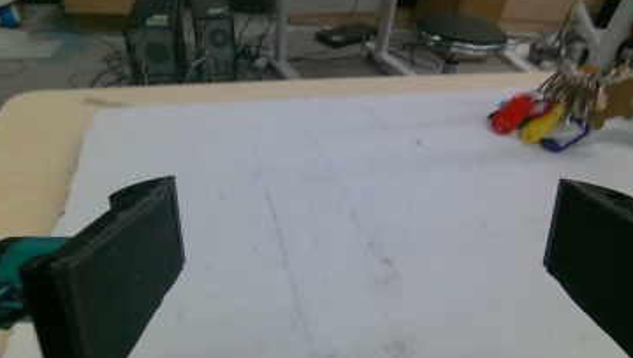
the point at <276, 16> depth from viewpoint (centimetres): 168
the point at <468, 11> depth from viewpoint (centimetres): 206
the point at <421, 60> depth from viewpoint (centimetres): 214
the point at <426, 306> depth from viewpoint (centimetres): 21
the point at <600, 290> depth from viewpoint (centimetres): 8
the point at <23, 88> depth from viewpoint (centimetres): 161
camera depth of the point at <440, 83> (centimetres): 48
